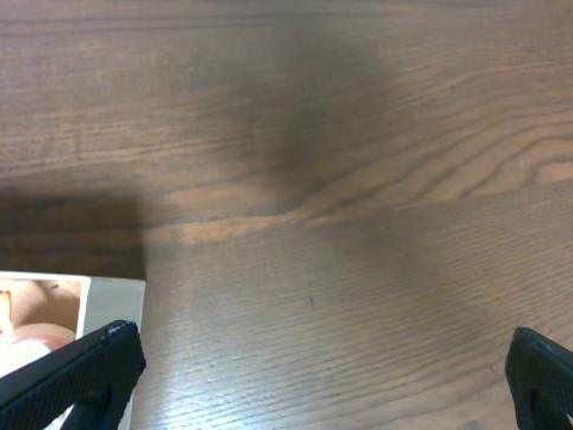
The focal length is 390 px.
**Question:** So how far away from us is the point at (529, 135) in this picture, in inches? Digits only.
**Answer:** 14.0

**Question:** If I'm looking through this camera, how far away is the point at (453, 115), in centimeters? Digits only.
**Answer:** 35.3

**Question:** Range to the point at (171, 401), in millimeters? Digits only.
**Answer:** 290

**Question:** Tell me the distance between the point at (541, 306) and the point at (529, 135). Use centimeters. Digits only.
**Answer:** 16.2

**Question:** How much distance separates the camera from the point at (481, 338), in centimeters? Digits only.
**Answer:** 31.4

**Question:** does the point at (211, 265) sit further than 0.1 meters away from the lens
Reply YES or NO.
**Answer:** YES

